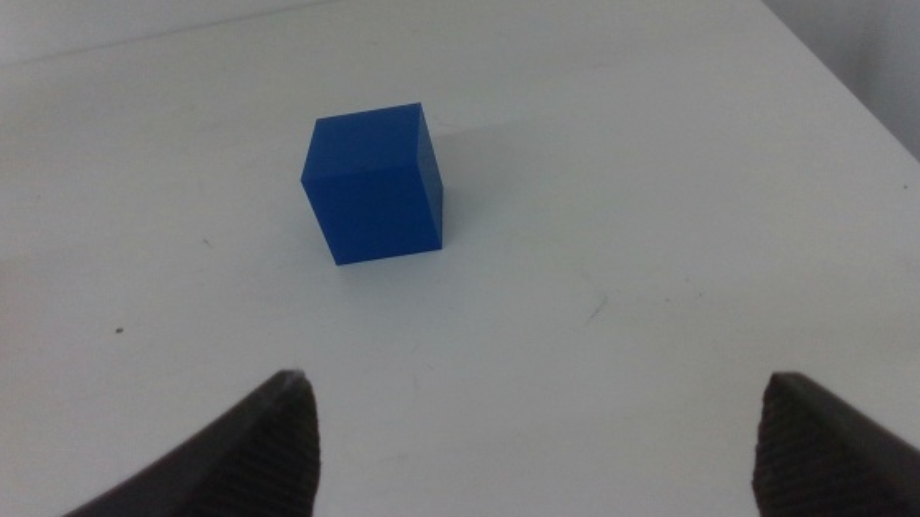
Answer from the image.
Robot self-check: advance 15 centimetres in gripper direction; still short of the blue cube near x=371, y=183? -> yep
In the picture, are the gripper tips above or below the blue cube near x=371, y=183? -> below
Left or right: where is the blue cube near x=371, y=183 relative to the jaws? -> left
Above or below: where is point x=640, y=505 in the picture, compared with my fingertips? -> below
